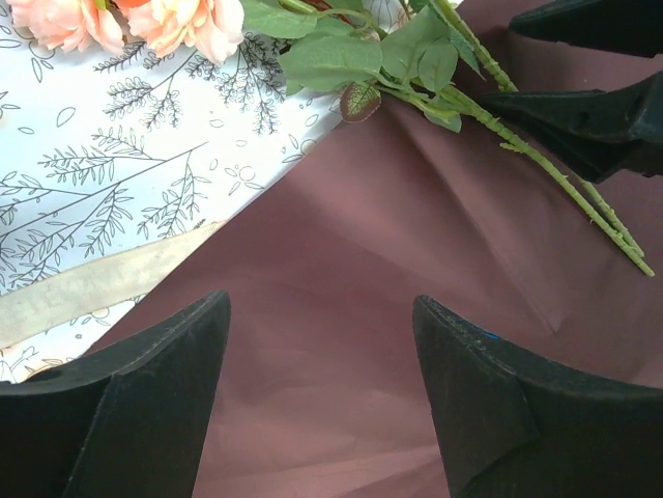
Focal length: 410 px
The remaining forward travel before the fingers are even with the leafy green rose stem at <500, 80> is 13.5 cm.
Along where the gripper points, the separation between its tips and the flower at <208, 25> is 7.0 cm.
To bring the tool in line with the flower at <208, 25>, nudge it left.
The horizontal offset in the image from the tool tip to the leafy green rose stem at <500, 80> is 9.9 cm to the right.
